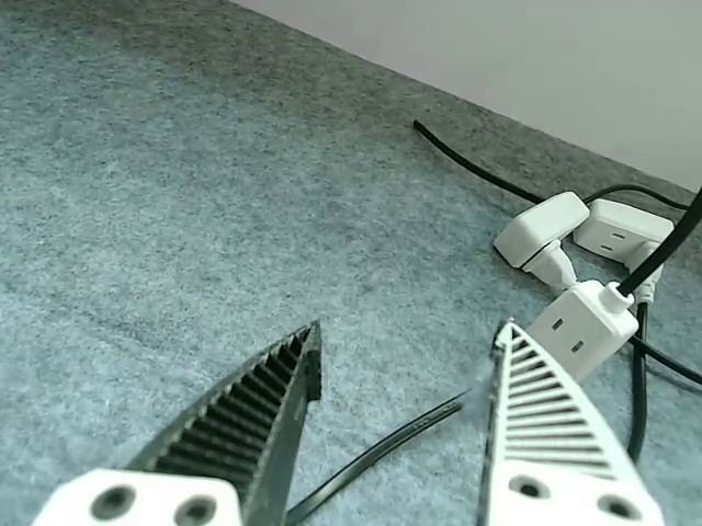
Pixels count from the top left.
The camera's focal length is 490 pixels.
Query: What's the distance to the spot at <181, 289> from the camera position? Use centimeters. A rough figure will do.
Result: Roughly 22cm.
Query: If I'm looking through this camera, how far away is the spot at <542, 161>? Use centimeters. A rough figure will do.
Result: About 37cm from the camera.
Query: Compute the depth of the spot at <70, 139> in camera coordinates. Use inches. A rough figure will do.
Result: It's roughly 10in from the lens.
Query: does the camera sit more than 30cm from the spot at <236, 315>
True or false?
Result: False.
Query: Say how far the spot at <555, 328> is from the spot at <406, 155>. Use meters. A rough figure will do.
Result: I get 0.16m.
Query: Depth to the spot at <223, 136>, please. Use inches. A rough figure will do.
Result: The spot at <223, 136> sits about 12in away.
